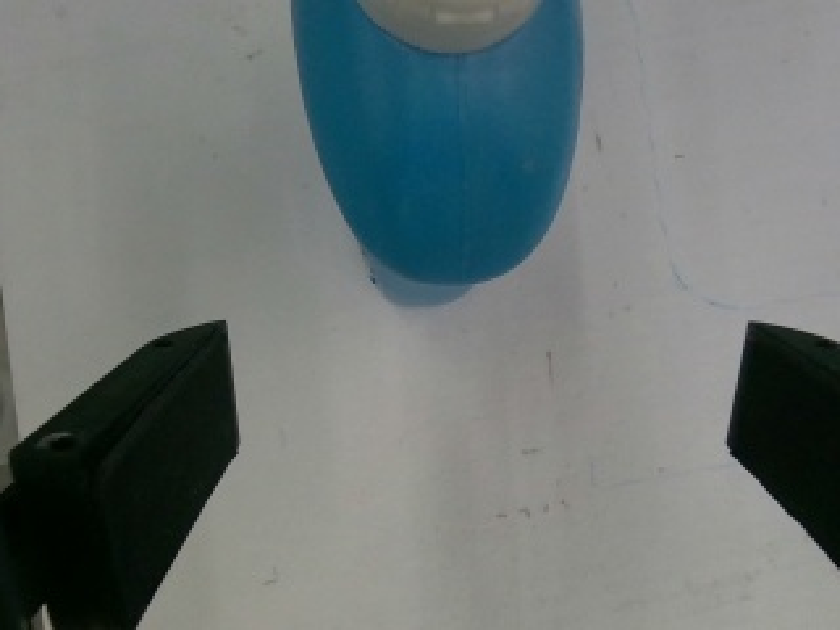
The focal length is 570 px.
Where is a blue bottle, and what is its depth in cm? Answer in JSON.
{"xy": [444, 82], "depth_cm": 9.3}
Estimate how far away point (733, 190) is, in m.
0.268
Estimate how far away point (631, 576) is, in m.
0.260
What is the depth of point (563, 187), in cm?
11.3
